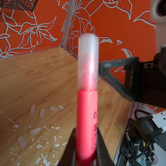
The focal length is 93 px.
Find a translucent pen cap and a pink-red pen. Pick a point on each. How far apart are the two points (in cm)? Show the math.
Translucent pen cap: pixel (88, 61), depth ≈ 6.2 cm
Pink-red pen: pixel (87, 115), depth ≈ 6.1 cm
Difference in the image plane ≈ 3.3 cm
Depth difference = 6.2 - 6.1 = 0.1 cm
Distance = √(difference in the image plane² + depth difference²) = √(3.3² + 0.1²) = 3.3 cm
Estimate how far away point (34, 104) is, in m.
0.407
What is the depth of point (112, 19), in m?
0.591
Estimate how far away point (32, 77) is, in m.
0.501
